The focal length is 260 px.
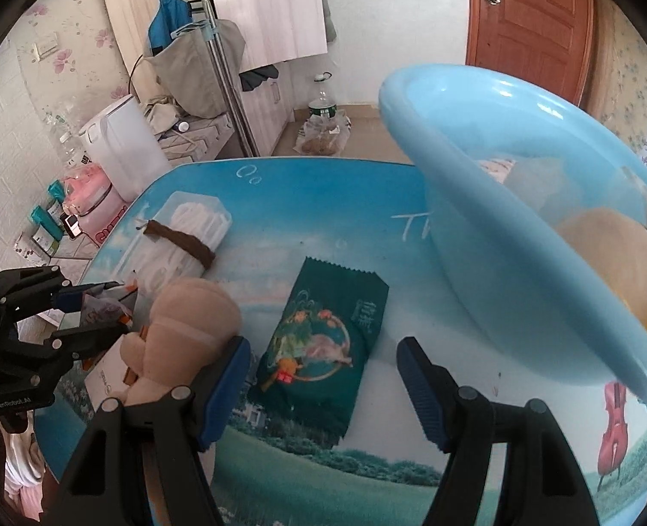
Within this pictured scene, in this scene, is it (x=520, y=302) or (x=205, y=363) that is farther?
(x=205, y=363)

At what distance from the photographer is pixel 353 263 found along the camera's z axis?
15.5cm

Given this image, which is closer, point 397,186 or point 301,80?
point 397,186

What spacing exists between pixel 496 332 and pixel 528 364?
31 millimetres

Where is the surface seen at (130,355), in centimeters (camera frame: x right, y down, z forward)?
(-8.4, 3.9, 8.6)

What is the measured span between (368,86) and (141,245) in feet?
4.895

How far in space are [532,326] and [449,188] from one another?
0.185 feet

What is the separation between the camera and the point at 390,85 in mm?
93

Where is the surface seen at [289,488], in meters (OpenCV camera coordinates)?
(-0.015, 0.101, 0.085)

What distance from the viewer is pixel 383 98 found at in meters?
0.084

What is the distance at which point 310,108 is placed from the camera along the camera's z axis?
126.2 centimetres

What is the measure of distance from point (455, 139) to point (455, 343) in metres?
0.139

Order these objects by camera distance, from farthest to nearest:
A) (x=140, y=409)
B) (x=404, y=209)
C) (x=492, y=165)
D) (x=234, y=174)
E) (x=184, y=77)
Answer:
(x=184, y=77), (x=234, y=174), (x=404, y=209), (x=492, y=165), (x=140, y=409)

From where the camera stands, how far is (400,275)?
0.147 metres

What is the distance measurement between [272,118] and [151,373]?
117.8cm

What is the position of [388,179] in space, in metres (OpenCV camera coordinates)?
(0.052, -0.068, 0.200)

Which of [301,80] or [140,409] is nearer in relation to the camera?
[140,409]

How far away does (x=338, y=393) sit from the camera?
104mm

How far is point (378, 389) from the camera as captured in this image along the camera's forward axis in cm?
11.1

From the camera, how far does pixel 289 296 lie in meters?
0.146

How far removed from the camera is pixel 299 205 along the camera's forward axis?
19.1 cm

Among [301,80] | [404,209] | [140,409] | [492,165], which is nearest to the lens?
[140,409]
